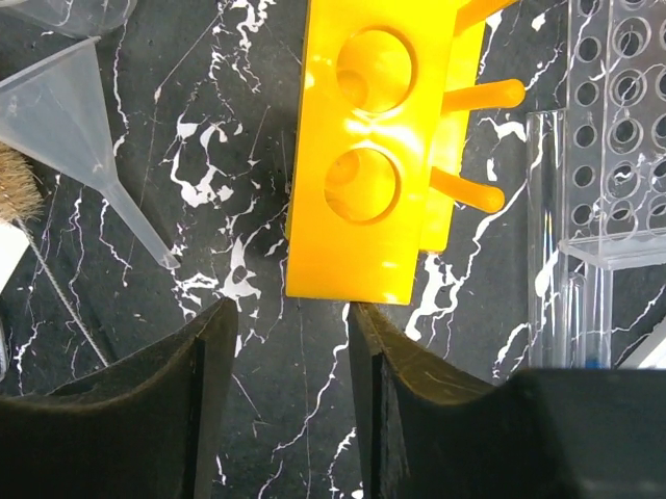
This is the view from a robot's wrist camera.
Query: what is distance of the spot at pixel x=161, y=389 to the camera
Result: About 7.5 centimeters
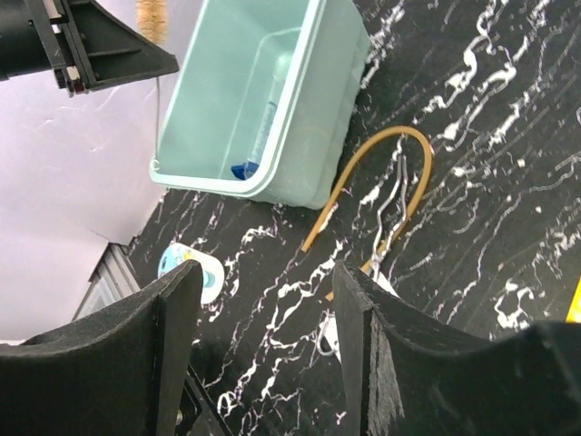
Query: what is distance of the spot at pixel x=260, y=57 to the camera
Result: About 60.3 centimeters
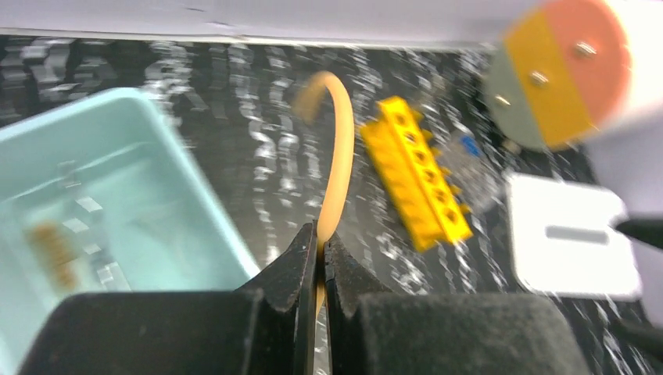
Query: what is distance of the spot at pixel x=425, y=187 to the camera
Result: About 48.7 centimeters
